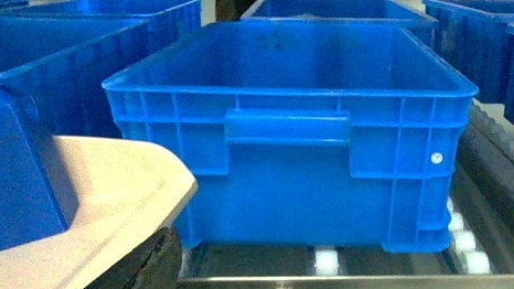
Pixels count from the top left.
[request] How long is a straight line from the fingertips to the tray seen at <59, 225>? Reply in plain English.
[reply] The distance separating the tray seen at <59, 225> from the fingertips is 23.9 cm.
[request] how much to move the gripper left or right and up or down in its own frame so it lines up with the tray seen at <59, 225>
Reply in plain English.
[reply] To line the gripper up with the tray seen at <59, 225> in its own frame, it should move 17.0 cm to the left and 10.7 cm down.
